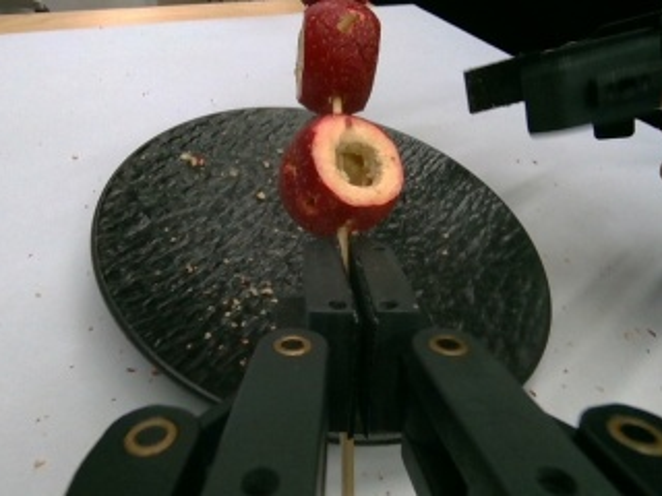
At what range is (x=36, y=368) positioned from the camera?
15.4 centimetres

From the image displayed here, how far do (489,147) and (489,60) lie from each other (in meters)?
0.192

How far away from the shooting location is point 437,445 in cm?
6.9

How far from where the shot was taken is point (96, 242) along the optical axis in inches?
6.75

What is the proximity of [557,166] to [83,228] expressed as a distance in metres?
0.326

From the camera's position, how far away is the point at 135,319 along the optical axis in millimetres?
152

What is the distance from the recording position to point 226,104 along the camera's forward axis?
1.027 feet

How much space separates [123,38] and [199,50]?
0.204ft

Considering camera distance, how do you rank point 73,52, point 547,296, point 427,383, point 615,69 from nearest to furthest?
point 427,383 → point 615,69 → point 547,296 → point 73,52

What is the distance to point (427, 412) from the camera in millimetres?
66

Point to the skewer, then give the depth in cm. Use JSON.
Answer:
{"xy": [344, 244], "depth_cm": 10.3}

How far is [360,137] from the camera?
0.325ft

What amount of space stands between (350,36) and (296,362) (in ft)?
0.261

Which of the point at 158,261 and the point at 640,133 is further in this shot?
the point at 640,133

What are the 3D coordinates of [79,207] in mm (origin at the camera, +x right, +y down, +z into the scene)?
(-125, -20, 214)

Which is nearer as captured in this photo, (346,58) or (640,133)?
(346,58)

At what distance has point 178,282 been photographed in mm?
178

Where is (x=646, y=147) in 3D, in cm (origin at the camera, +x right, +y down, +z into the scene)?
(27.3, -8.7, 40.8)
